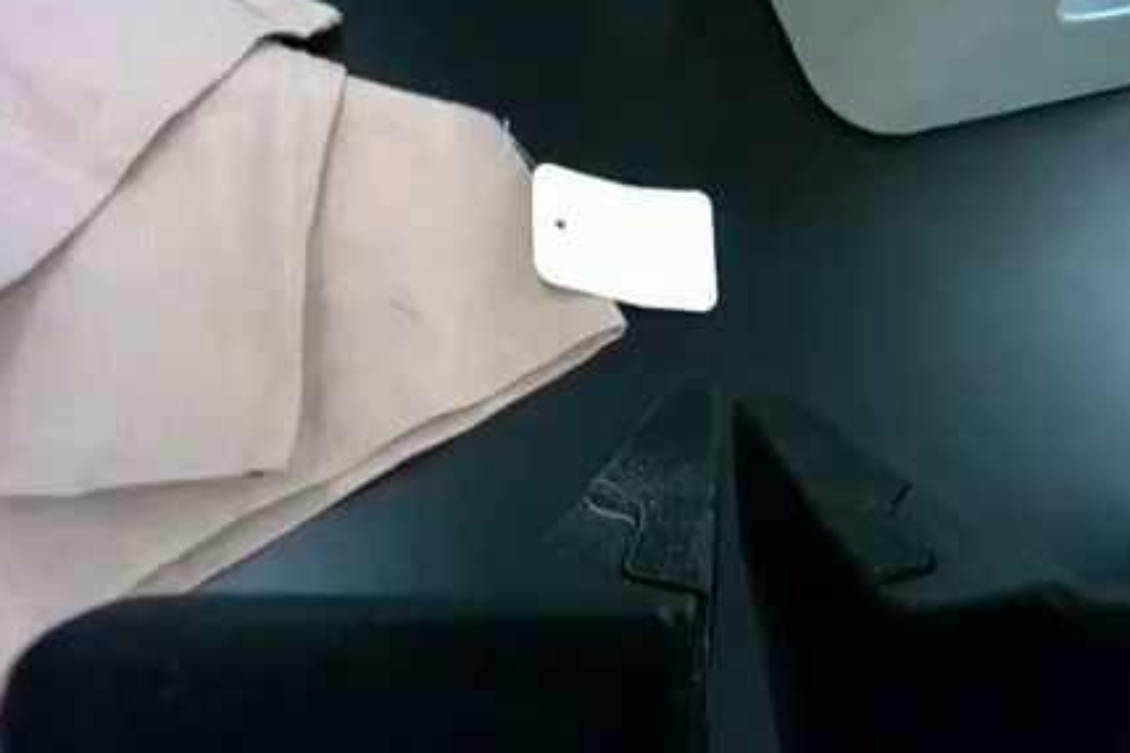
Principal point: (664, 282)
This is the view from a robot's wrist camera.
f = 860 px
Could you estimate the x, y, z coordinates of the white tag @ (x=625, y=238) relative to the camera? I'd like them in m, and the axes are x right, y down, z forward.
=> (-0.009, -0.008, 0.219)
